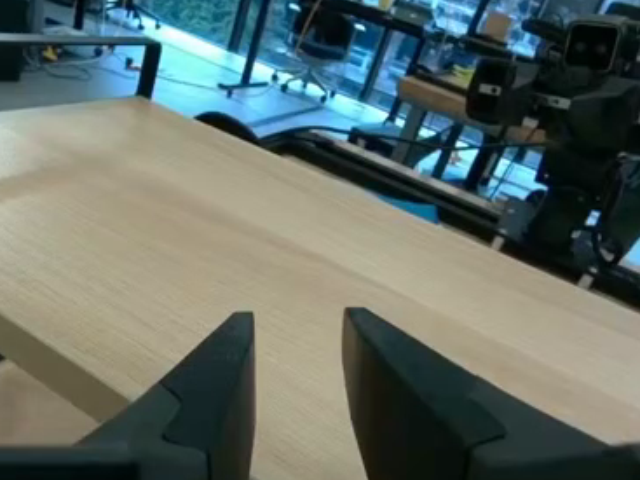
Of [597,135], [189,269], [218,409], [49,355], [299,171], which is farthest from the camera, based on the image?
[597,135]

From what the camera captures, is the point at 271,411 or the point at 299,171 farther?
the point at 299,171

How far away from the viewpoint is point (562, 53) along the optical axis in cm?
58.8

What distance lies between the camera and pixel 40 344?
0.403 feet

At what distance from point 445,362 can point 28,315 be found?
0.099 meters

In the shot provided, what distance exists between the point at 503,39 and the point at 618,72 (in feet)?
11.084

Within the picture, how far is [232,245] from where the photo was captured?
7.95 inches

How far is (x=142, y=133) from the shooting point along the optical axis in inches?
10.77

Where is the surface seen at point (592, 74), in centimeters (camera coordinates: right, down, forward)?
(25.6, -15.8, 57.4)

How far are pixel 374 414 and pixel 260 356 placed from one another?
64 mm

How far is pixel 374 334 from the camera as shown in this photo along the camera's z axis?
0.095 meters

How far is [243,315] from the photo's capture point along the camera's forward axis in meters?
0.104

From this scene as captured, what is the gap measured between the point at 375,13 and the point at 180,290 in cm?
453.5

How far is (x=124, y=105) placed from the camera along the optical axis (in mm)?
305

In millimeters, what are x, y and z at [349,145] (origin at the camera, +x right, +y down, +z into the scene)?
(44, -153, 933)

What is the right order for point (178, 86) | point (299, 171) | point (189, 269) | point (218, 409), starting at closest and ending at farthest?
point (218, 409)
point (189, 269)
point (299, 171)
point (178, 86)

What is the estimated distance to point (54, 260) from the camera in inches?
6.06

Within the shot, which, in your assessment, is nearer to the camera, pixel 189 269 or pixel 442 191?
pixel 189 269

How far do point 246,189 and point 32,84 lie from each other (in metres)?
3.716

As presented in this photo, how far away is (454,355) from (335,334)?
1.64 inches

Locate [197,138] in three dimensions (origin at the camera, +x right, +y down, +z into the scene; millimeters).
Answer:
(-66, -54, 298)

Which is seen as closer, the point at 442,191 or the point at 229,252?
the point at 229,252

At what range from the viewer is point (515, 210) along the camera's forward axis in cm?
82.8
